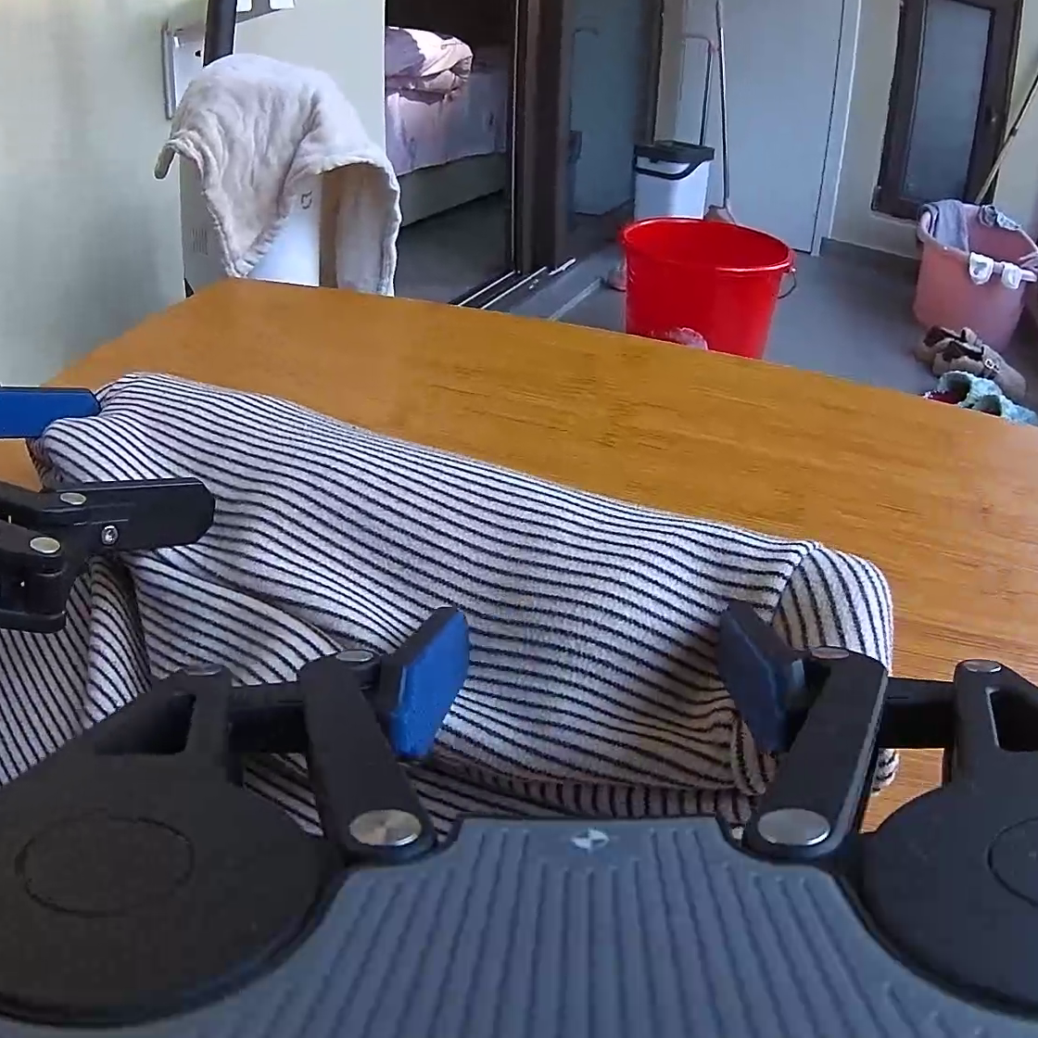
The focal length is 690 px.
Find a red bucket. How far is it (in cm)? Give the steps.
Location: (698, 274)
Opposite edges: (626, 267), (777, 298)
Apparent span = sqrt((777 - 626)^2 + (298 - 267)^2) = 154 px
Real span: about 28.4 cm
Distance = focal length * real span / apparent span = 690 * 28.4 / 154 = 127.2 cm
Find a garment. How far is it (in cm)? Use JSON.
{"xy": [594, 705], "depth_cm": 15.0}
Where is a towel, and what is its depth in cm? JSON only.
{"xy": [259, 128], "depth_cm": 43.6}
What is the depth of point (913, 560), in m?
0.240
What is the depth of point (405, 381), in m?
0.332
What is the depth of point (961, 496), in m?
0.274
